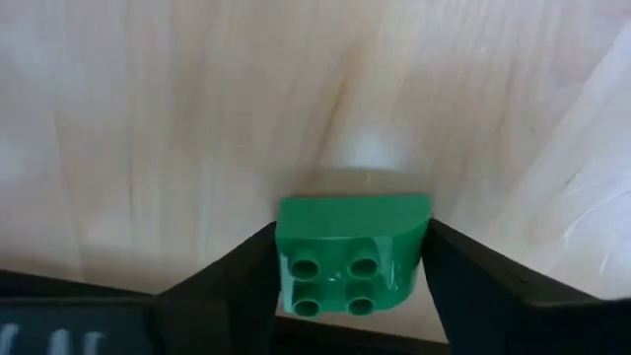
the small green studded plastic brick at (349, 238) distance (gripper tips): 3.5 cm.
